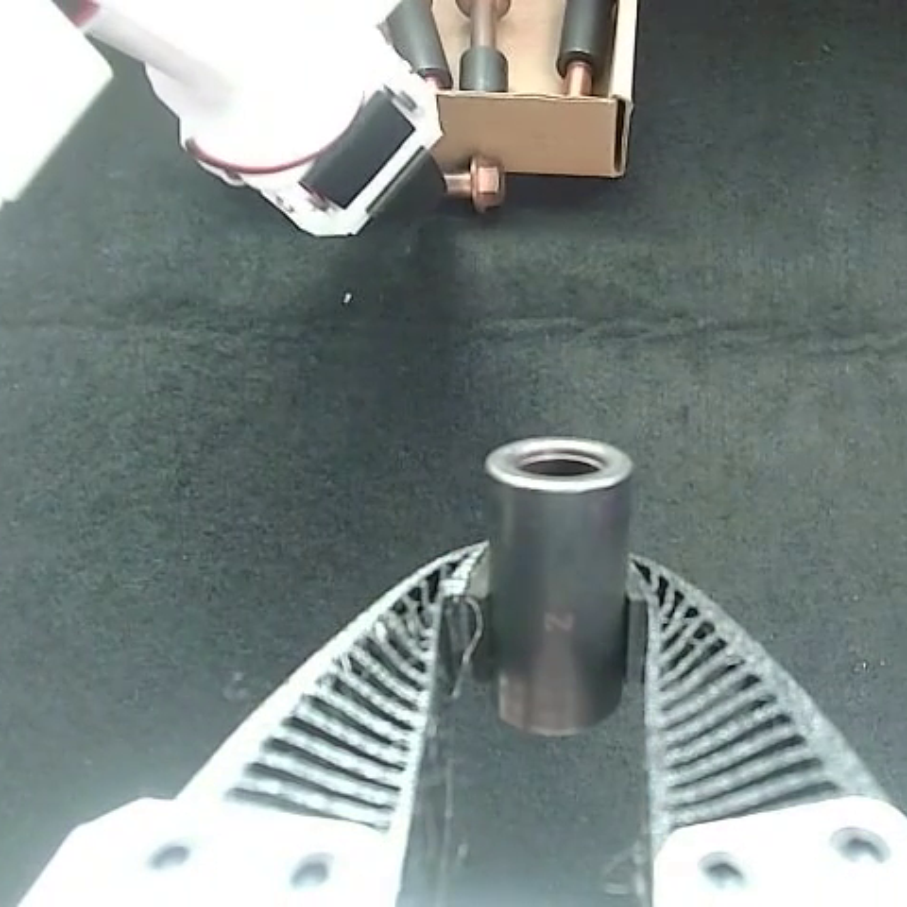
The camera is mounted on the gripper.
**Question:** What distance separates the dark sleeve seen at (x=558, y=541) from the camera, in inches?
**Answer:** Its depth is about 4 inches.

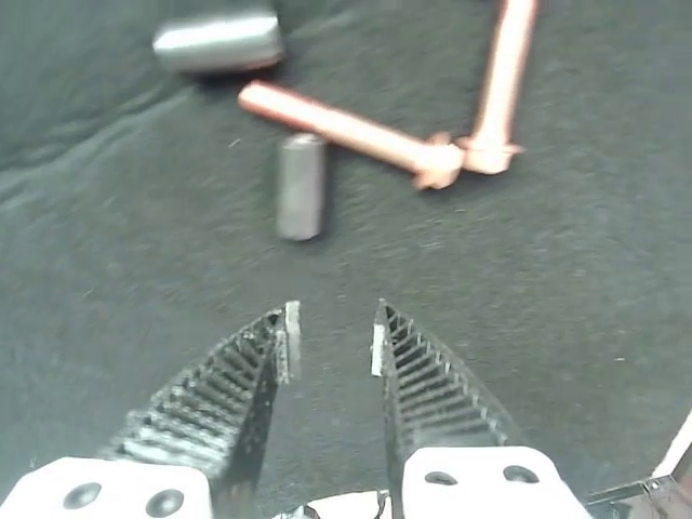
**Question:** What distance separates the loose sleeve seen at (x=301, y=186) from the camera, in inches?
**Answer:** Its depth is about 7 inches.

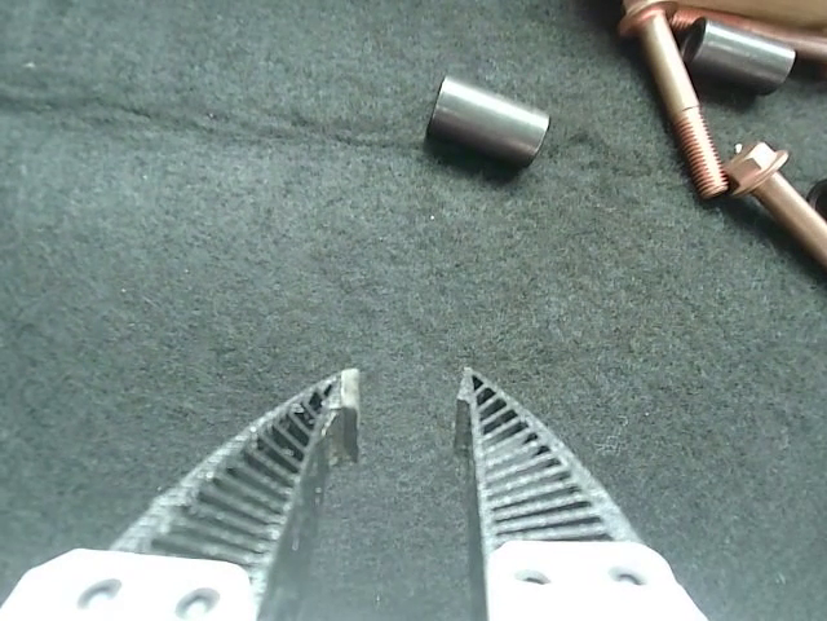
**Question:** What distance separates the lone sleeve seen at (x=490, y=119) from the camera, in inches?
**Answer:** Its depth is about 7 inches.

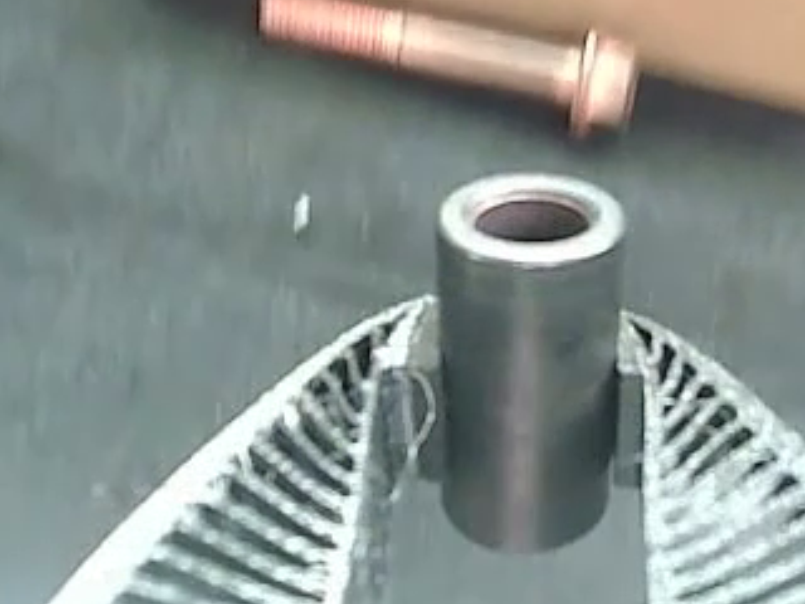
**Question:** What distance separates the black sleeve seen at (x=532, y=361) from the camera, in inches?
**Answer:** Its depth is about 4 inches.

